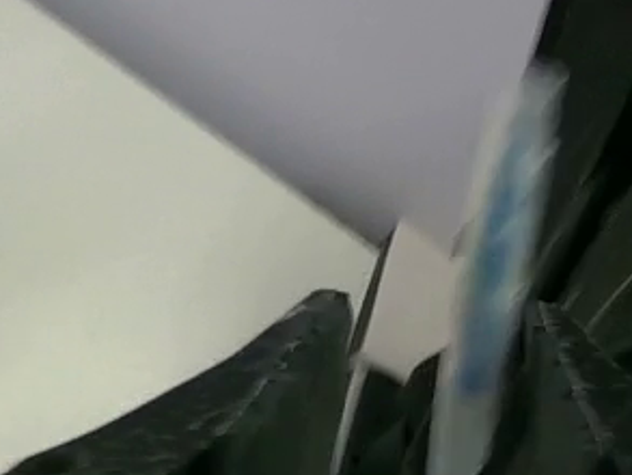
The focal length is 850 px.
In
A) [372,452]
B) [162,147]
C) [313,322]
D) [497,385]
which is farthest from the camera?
[162,147]

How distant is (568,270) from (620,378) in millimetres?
74

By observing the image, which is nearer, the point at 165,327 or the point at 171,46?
the point at 165,327

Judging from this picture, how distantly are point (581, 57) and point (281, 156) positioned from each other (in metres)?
0.62

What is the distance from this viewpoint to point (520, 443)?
15.2 cm

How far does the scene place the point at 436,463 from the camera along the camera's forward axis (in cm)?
15.7

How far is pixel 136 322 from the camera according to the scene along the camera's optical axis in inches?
22.49

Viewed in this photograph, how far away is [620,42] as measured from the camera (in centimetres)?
17.7

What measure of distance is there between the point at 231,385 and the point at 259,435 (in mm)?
11

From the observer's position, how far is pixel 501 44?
0.68 meters

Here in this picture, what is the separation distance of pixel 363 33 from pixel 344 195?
160 millimetres

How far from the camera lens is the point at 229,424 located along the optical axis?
0.297 feet

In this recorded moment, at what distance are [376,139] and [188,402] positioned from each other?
674 mm

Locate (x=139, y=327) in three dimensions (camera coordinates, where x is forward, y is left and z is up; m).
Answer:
(0.570, 0.110, -0.057)

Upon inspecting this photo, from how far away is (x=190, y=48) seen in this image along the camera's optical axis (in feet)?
2.47

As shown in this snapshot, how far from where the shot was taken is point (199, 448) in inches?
3.27

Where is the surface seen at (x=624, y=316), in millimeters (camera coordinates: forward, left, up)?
(183, -69, -18)

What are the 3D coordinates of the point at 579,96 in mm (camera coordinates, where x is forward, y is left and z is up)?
(179, -58, 31)

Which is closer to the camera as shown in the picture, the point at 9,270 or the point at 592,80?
the point at 592,80

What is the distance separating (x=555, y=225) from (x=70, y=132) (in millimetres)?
532

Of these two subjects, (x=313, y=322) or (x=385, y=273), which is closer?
(x=313, y=322)

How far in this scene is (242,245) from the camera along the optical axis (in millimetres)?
676

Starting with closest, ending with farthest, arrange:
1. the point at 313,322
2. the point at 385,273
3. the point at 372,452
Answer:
the point at 313,322, the point at 372,452, the point at 385,273
